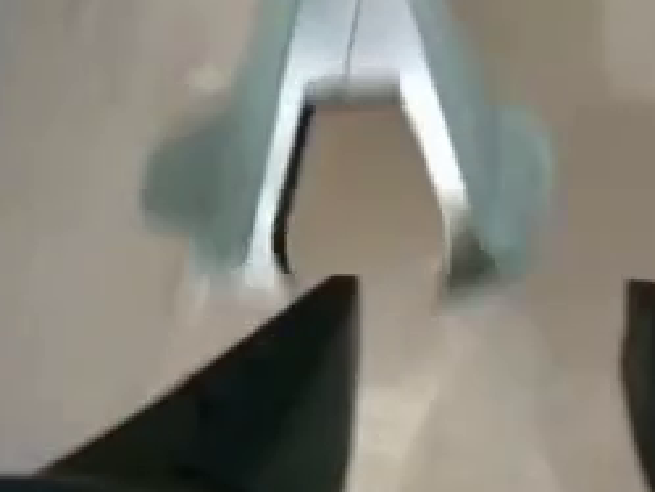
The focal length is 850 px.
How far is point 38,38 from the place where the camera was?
0.13 m

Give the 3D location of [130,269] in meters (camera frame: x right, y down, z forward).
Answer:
(-0.031, 0.003, 0.139)

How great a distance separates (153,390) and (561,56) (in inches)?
3.30

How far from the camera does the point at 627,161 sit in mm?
120

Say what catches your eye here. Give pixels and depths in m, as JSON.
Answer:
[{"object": "pale staple remover", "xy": [380, 27], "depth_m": 0.110}]

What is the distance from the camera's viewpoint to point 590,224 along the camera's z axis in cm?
12.4

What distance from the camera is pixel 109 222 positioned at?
0.14 m

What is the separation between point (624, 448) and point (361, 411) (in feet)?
0.14

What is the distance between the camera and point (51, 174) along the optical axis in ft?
0.45

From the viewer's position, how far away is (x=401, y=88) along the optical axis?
11.0cm

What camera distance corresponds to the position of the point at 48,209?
13.8cm

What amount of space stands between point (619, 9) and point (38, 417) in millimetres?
113

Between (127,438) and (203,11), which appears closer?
(127,438)

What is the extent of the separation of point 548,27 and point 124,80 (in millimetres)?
63

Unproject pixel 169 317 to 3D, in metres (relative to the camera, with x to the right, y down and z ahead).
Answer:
(-0.025, 0.011, 0.140)

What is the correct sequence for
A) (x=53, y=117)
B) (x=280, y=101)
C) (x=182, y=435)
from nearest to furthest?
(x=182, y=435), (x=280, y=101), (x=53, y=117)

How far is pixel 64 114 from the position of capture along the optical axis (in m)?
0.13

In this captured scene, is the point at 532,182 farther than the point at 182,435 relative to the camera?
Yes
